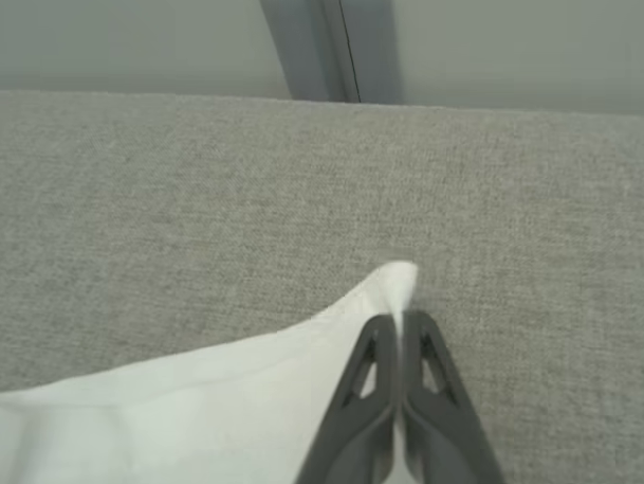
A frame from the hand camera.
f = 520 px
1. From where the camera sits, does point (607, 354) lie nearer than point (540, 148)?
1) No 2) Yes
2) Yes
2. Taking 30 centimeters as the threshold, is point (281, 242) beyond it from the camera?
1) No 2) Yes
1) No
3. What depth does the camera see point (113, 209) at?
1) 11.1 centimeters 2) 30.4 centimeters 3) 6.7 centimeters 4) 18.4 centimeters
4) 18.4 centimeters
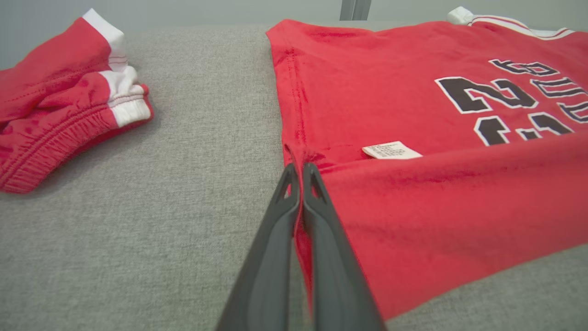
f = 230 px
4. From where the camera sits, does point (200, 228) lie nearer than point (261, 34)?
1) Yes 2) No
1) Yes
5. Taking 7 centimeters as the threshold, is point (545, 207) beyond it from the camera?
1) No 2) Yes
2) Yes
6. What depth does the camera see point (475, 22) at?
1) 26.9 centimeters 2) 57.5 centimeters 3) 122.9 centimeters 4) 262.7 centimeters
1) 26.9 centimeters
